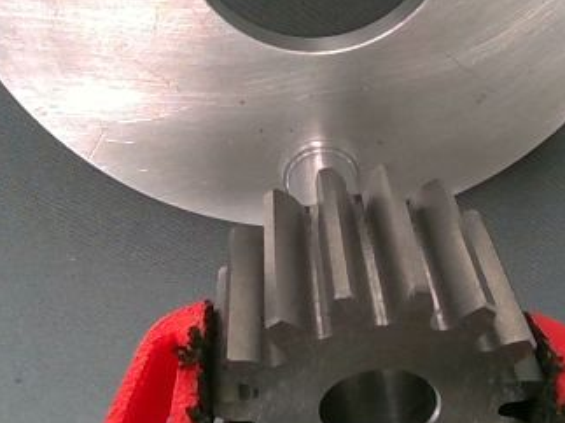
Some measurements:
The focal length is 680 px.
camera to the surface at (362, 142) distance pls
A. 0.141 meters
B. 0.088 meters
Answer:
A
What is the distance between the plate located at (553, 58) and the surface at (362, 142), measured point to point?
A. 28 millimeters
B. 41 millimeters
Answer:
B
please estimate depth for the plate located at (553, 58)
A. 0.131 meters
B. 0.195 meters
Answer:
A
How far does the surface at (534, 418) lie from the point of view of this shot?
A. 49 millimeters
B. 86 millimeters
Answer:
B
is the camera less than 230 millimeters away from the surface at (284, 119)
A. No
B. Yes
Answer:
B
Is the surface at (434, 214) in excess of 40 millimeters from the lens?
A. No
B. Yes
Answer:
B
